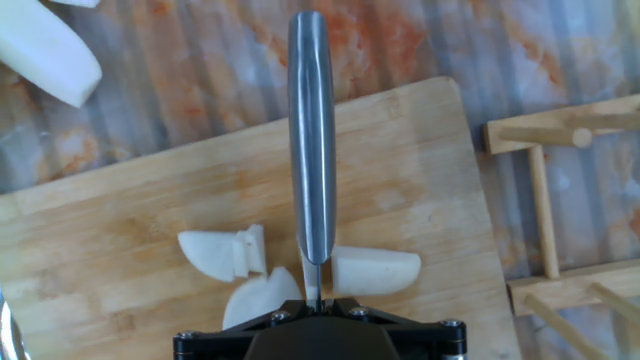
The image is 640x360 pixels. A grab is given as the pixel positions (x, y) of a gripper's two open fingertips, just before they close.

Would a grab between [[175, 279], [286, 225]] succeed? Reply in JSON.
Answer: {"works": true}

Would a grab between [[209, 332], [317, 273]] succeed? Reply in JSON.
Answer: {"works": true}

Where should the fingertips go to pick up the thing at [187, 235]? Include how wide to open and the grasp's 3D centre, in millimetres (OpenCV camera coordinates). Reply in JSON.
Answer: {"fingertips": [[220, 208], [279, 322]], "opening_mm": 86, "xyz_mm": [-49, 52, 299]}

